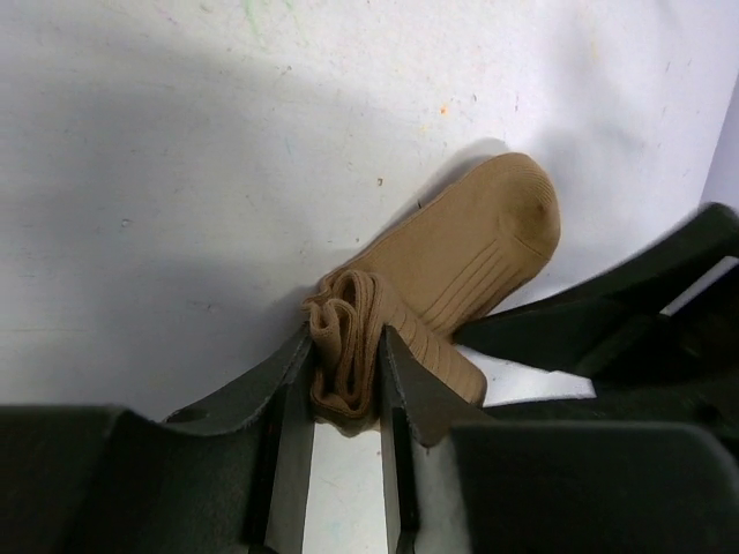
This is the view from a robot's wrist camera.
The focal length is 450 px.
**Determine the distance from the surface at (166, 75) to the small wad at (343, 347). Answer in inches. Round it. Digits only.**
3

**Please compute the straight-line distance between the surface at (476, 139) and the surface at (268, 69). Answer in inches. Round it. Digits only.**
4

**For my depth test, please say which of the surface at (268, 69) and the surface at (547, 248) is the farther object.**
surface at (547, 248)

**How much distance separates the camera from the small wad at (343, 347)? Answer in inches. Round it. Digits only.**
6

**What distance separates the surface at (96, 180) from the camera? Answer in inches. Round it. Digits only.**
4

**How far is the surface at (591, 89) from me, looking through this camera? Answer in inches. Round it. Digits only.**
11

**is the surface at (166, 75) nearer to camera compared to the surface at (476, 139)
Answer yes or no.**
yes

